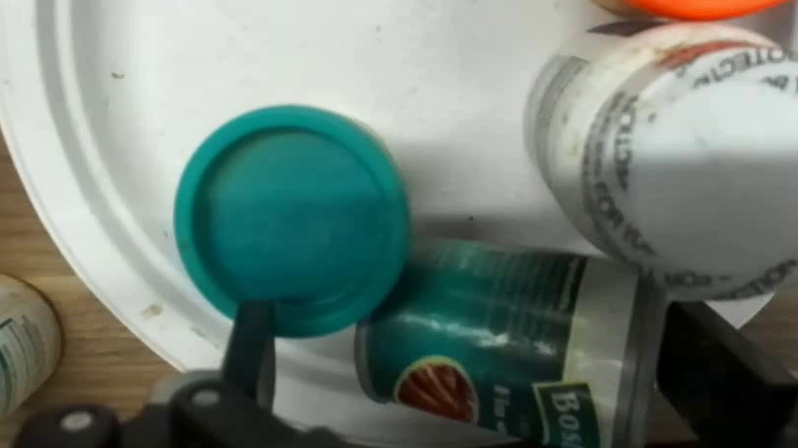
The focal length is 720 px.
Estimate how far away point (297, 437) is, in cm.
9.7
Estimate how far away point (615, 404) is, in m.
0.15
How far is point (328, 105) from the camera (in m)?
0.20
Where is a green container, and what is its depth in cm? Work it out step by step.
Location: (509, 340)
Edge pixels: (489, 428), (536, 251)
Span in the image = √((536 - 489)² + (428 - 251)²) = 183 px
Physical span ≈ 4.2 cm
Depth = focal length × physical span / span in the image = 720 × 4.2 / 183 = 16.5 cm
